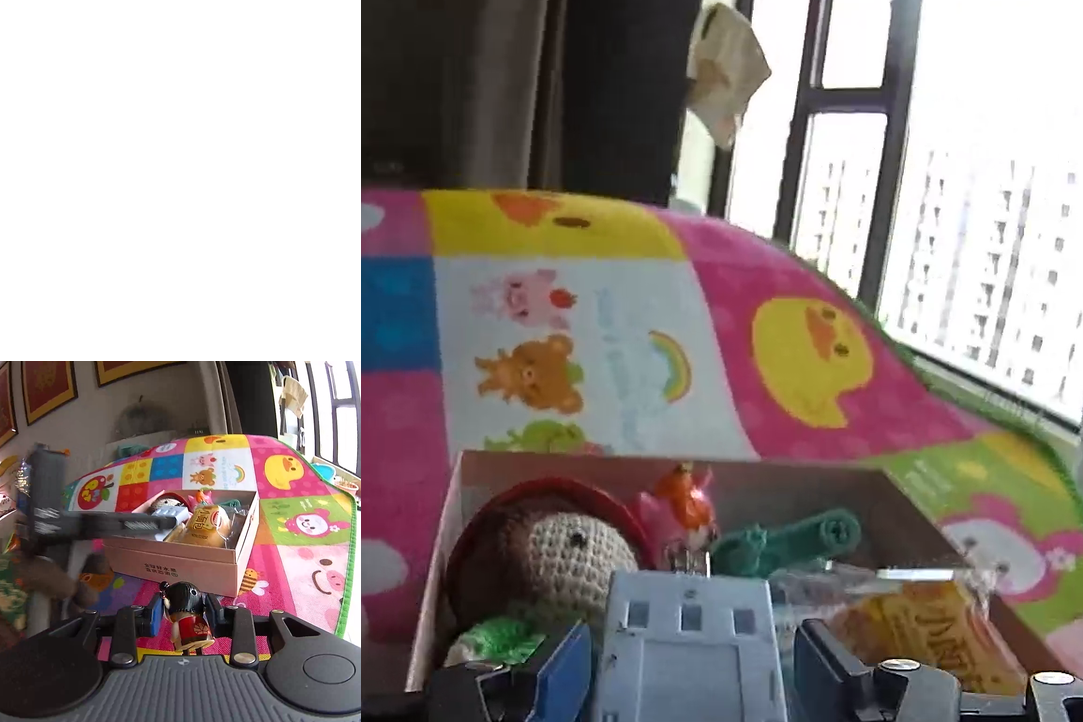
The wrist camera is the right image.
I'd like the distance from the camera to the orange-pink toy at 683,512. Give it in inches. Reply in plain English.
Estimated at 10.6 inches.
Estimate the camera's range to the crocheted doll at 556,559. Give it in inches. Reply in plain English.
I'd estimate 8.2 inches.
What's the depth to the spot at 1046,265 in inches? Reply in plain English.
About 86.6 inches.
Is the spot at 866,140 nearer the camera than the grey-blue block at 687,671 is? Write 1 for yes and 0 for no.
0
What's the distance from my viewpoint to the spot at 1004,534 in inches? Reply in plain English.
Approximately 16.6 inches.
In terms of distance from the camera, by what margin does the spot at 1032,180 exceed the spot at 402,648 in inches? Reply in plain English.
Around 77.7 inches deeper.
